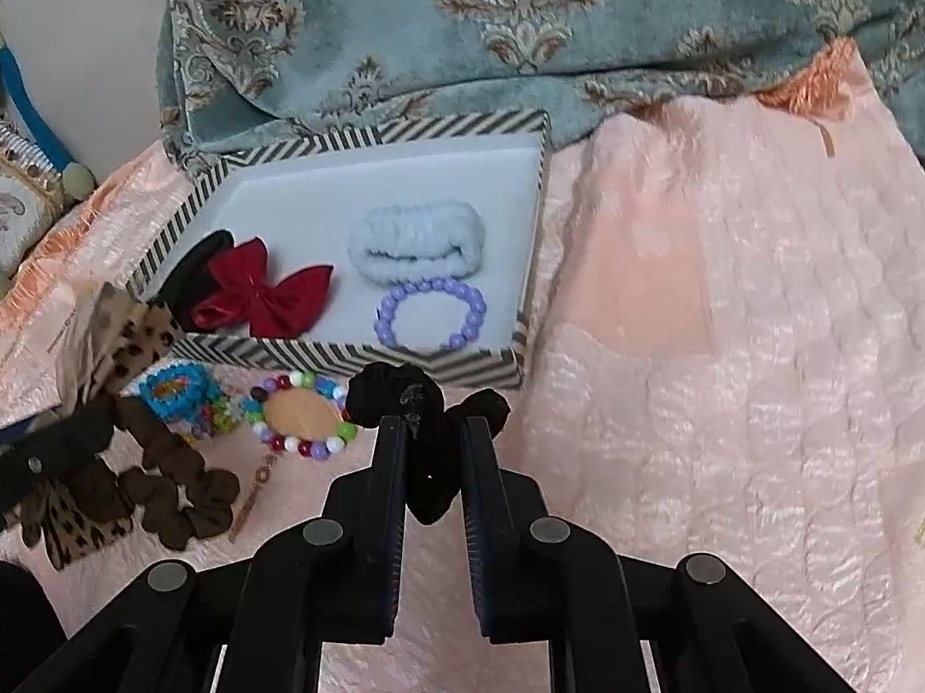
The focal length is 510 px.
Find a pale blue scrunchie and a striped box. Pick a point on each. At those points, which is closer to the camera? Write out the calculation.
Pale blue scrunchie: at (397, 244), depth: about 30.6 cm
Striped box: at (501, 369), depth: about 24.3 cm
Compare the depths: 24.3 < 30.6
Answer: striped box
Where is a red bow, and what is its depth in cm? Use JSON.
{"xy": [283, 310], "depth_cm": 32.2}
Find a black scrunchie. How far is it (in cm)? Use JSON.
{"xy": [428, 483], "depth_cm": 11.6}
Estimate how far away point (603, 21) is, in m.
0.38
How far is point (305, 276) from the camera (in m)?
0.33
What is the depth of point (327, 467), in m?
0.25
